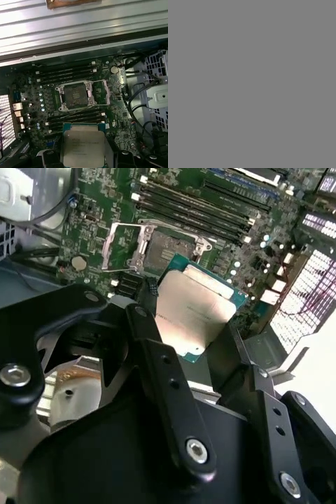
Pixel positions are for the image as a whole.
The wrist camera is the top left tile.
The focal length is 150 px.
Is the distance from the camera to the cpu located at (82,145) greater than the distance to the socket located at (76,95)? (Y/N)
N.
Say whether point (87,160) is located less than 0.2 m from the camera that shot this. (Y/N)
Y.
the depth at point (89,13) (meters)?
I'd say 0.43 m.
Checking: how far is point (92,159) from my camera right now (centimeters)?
15 cm.
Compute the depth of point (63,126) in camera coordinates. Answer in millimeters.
About 155 mm from the camera.
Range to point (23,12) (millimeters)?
417 mm.
